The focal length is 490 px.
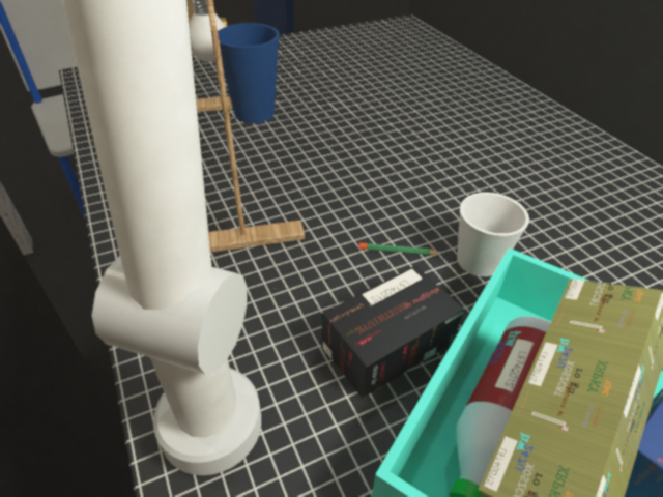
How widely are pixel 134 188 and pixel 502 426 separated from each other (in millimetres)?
336

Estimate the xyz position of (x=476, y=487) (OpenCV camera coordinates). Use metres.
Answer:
(0.114, 0.188, 0.389)

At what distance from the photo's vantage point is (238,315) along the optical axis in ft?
1.20

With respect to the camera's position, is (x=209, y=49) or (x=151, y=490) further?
(x=209, y=49)

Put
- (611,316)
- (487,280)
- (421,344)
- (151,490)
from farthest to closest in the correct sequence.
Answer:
(487,280), (421,344), (151,490), (611,316)

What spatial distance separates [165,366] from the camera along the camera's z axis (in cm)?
35.5

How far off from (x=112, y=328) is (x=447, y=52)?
40.91 inches

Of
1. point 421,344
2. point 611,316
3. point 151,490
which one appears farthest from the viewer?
point 421,344

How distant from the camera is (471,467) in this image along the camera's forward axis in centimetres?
40.2

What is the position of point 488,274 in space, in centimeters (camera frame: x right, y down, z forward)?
(19.8, 3.3, 62.3)

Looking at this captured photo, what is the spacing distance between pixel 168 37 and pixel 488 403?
37.0 cm

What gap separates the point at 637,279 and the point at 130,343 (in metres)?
0.60

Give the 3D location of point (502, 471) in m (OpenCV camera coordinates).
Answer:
(0.119, 0.156, 0.344)

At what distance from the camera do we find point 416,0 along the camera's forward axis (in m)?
1.27

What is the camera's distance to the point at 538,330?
477 millimetres

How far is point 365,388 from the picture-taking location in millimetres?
487

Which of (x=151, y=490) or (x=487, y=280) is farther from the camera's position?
(x=487, y=280)

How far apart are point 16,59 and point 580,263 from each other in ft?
6.46

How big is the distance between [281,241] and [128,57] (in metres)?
0.44

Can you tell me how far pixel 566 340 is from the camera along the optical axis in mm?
390

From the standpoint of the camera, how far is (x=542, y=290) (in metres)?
0.55

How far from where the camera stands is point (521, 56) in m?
1.01
